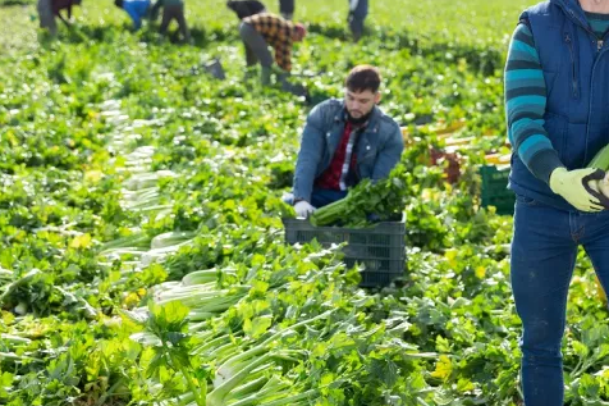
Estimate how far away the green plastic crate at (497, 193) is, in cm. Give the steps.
Edge pixels: (497, 166), (497, 212)
Real size ≈ 37.3 cm
Size in pixels = 212 - 166 = 46 px
Focal length ≈ 1000 px
Depth = focal length × real size / size in pixels = 1000 × 37.3 / 46 = 810.9 cm
